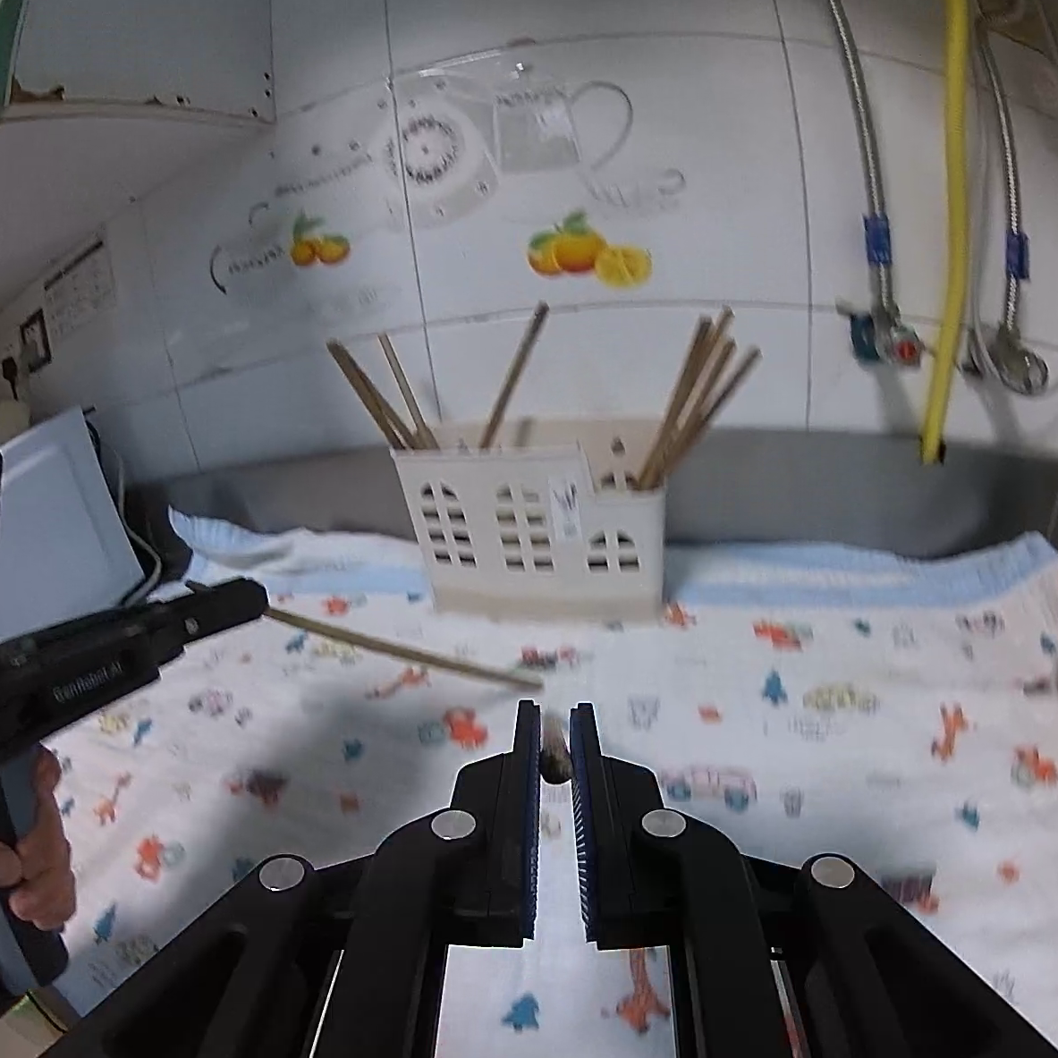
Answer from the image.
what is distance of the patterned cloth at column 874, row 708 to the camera roughly 0.303 meters
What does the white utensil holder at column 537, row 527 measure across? roughly 0.186 meters
